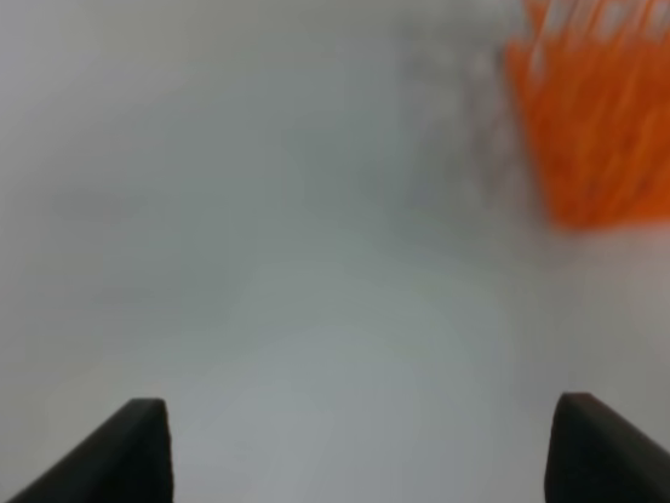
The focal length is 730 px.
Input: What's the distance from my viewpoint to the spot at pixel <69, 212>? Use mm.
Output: 420 mm
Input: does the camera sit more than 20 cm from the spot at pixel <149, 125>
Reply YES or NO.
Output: YES
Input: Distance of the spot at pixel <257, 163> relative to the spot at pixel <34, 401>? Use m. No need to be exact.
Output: 0.19 m
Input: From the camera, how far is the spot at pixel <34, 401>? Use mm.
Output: 344 mm
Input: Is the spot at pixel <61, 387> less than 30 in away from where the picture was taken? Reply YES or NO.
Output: YES
